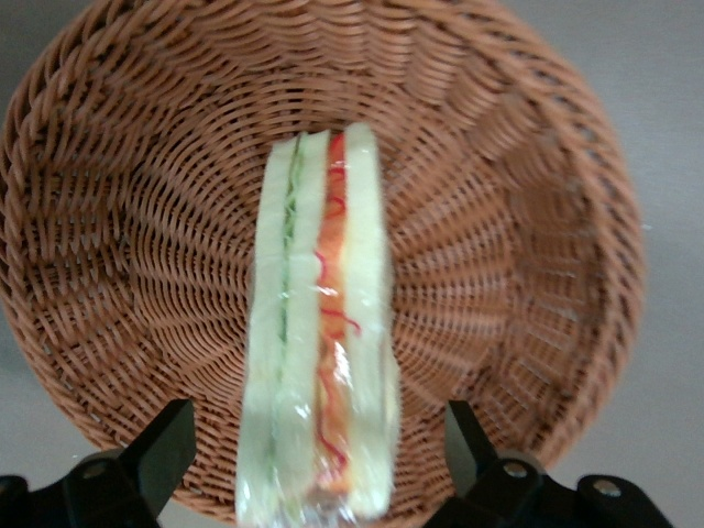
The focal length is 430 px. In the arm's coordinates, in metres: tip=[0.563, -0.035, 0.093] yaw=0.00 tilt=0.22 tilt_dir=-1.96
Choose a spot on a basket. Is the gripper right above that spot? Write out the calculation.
Basket: at (145, 120)
Going straight down, the gripper lands at: (323, 406)
Offset right in the picture ≈ -0.092 m
Offset up in the picture ≈ 0.102 m
Picture right, in the arm's axes = (cos(yaw), sin(yaw)) = (cos(0.00), sin(0.00)) = (1.000, 0.000)
Picture up, in the arm's axes = (-sin(yaw), cos(yaw)) = (0.000, 1.000)
Move = offset right × picture right + offset up × picture up = -0.092 × (1.000, 0.000) + 0.102 × (0.000, 1.000) = (-0.092, 0.102) m
Target = tip + move = (0.563, -0.035) + (-0.092, 0.102) = (0.471, 0.067) m
Length of the move = √((-0.092)² + 0.102²) = 0.137 m
Lined up (within 0.02 m)? 0.137 ≥ 0.02, so no
